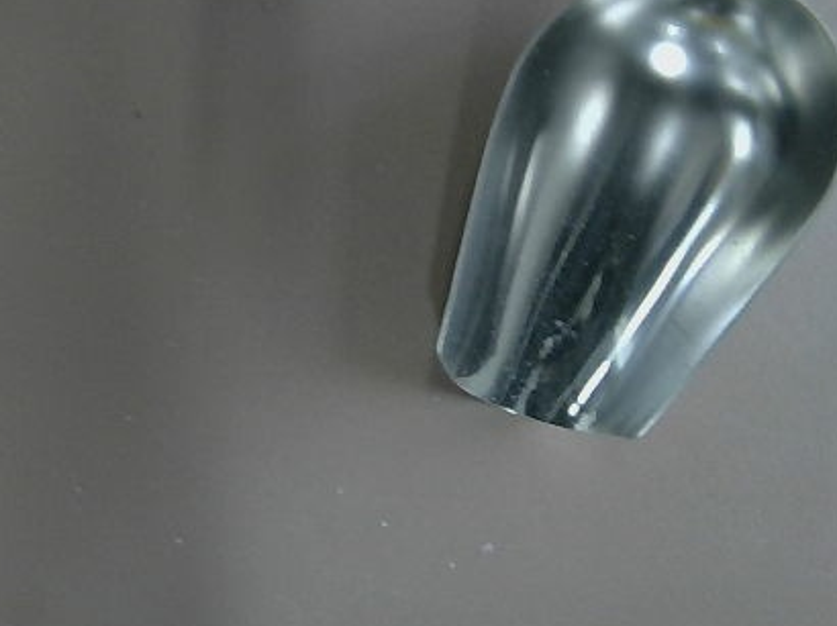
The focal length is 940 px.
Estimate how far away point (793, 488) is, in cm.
31.7
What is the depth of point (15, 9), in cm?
29.1
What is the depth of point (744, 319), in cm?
31.1
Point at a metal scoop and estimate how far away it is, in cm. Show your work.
Location: (666, 141)
Edges: (578, 0), (823, 191)
Apparent size = √((823 - 578)² + (191 - 0)²) = 311 px
Real size ≈ 8.9 cm
Depth = focal length · real size / apparent size = 940 · 8.9 / 311 = 26.9 cm
